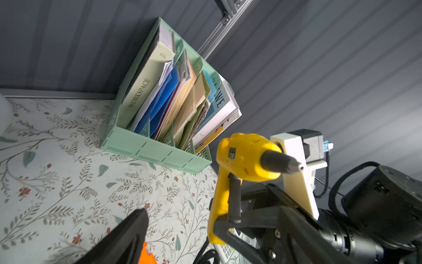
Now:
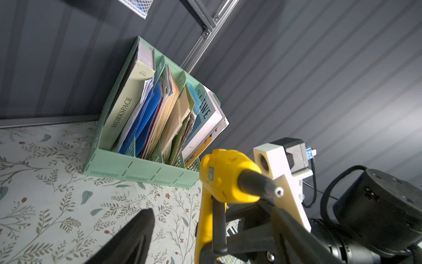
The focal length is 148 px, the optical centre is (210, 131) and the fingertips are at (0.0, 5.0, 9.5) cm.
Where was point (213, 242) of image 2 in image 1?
[229, 213]
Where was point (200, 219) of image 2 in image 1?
[216, 195]
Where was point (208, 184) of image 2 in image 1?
[228, 163]
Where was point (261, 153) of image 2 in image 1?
[278, 141]
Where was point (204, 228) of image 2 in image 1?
[219, 202]
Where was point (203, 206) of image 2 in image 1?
[220, 183]
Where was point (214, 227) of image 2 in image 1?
[230, 201]
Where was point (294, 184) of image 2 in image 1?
[307, 173]
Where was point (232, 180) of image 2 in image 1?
[255, 158]
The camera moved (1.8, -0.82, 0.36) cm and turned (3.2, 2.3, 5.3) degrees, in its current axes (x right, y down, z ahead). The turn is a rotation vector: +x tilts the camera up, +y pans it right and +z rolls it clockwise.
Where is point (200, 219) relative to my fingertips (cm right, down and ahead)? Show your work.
Match in image 1: (216, 195)
Lens distortion: small
With the camera's turn undone = (216, 195) rotated by (-3.2, -2.3, -5.3) degrees = (217, 204)
Shift in x = 217 - 200 = 17 px
Pixels from centre = 217 - 210 = 7 px
Depth = (focal length · move right - pixels from centre · move ahead) / shift = (148 · 1.8 - 7 · 0.36) / 17 = (266.4 - 2.52) / 17 = 263.88 / 17 = 15.5 cm
Right of the camera ≈ -1.0 cm
Down from the camera ≈ 8.6 cm
From the fingertips = (right, down, depth) - fingertips = (-1.0, 8.6, 15.5) - (0.0, 5.0, 9.5) = (-1.0, 3.6, 6.0) cm
Would the fingertips close on that exact spot? no
